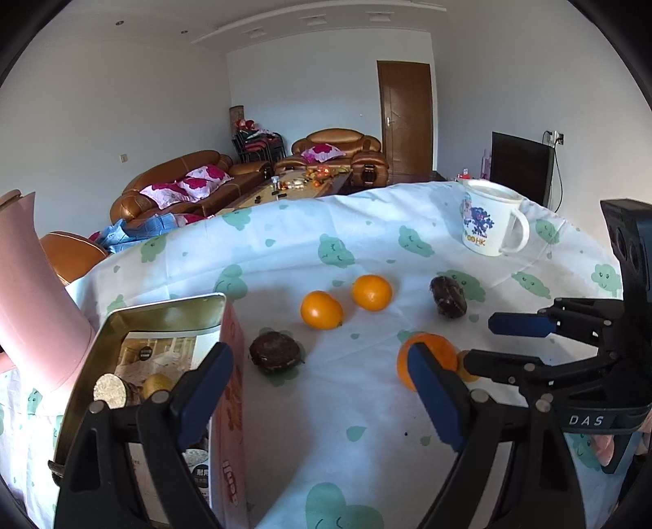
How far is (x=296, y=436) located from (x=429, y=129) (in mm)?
4528

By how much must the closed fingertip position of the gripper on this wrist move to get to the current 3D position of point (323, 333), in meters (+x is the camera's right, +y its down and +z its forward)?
(0.004, 0.016, 0.097)

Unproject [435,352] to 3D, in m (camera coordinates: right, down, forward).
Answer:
(0.083, 0.052, 0.157)

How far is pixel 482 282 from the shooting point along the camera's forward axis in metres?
0.260

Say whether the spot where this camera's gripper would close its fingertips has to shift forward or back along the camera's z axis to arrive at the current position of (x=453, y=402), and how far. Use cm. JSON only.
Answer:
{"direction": "back", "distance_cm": 6.4}

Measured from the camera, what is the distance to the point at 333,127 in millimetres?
3568

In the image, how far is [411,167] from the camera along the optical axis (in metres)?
3.775

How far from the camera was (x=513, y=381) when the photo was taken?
0.329 feet

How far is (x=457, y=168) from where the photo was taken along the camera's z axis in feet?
9.437

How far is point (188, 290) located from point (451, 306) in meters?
0.296

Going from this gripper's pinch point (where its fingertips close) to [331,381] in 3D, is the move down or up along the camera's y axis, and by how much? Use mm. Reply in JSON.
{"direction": "down", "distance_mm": 46}

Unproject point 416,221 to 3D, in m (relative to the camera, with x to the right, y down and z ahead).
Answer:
(0.152, -0.088, 0.360)

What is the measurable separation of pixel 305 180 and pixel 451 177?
2485mm

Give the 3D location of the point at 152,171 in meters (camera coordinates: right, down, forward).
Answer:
(-1.818, -1.170, 2.091)

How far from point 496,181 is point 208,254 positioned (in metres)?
2.039

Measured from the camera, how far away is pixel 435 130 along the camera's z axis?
10.887 ft

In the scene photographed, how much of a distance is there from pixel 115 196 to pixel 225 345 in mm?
2824

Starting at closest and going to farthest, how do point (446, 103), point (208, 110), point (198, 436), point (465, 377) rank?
point (198, 436) → point (465, 377) → point (446, 103) → point (208, 110)

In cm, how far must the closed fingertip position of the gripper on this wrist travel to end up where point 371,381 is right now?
7.8

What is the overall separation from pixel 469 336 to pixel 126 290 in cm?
41.5

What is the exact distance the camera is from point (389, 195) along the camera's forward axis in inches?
14.81

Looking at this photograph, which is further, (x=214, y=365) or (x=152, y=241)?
(x=152, y=241)

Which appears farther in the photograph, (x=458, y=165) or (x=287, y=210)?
(x=458, y=165)

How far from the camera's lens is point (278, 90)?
3300mm

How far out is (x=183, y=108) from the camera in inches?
97.37

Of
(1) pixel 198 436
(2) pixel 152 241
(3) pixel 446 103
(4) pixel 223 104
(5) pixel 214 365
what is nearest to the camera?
(1) pixel 198 436

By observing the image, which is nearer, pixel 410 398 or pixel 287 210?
pixel 410 398
